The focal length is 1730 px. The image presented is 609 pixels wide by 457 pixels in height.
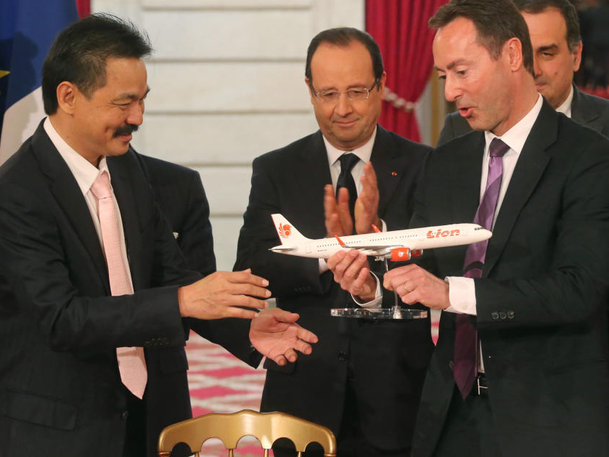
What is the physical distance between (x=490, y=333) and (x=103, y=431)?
1049 mm

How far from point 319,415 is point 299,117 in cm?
1071

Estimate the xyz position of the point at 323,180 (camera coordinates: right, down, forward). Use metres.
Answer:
(0.07, -0.17, 5.96)

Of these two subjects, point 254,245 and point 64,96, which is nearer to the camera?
point 64,96

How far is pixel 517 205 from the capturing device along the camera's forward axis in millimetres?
4404

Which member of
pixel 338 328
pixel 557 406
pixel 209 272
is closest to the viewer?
pixel 557 406

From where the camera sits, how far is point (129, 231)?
495cm

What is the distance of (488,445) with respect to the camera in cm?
445

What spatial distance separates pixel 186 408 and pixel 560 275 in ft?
6.10

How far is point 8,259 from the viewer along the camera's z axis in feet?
14.6

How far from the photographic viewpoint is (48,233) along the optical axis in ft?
14.7

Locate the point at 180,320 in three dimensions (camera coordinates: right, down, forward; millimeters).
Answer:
(-322, 239, 4475)

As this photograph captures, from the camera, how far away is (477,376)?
4594 millimetres

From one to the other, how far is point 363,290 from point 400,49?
11504mm

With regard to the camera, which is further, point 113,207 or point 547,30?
point 547,30

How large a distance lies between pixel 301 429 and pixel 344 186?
3.92 ft

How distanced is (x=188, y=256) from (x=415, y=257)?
71.9 inches

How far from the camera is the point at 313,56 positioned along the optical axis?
19.7ft

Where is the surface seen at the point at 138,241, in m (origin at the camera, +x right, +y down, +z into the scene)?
(-0.48, 0.04, 4.98)

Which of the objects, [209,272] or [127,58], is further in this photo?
[209,272]

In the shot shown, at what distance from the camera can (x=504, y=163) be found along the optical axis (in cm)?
467

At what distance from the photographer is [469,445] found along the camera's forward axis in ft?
15.2

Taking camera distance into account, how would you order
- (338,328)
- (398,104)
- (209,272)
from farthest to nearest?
(398,104) → (209,272) → (338,328)
